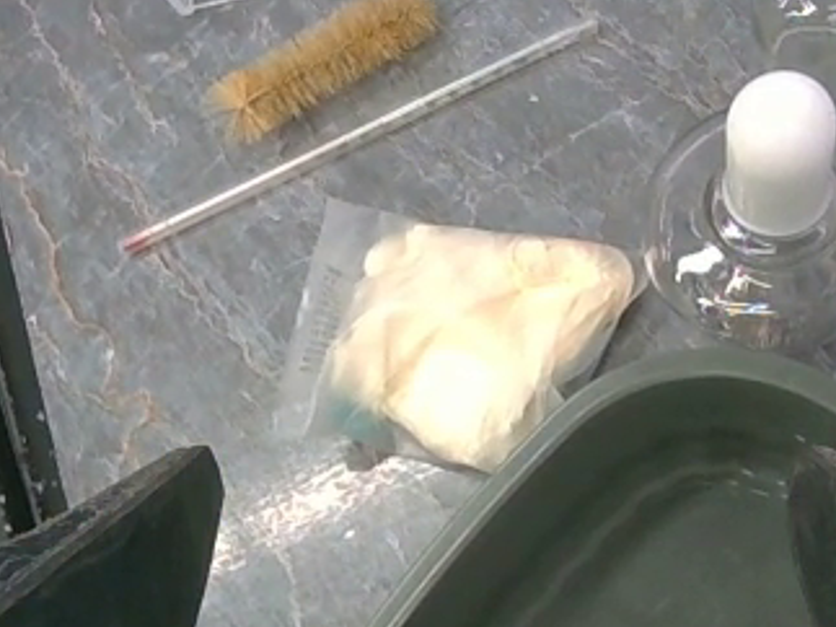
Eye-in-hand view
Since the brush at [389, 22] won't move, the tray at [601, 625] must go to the left in the image to meet it.
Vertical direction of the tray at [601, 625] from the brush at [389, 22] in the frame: down
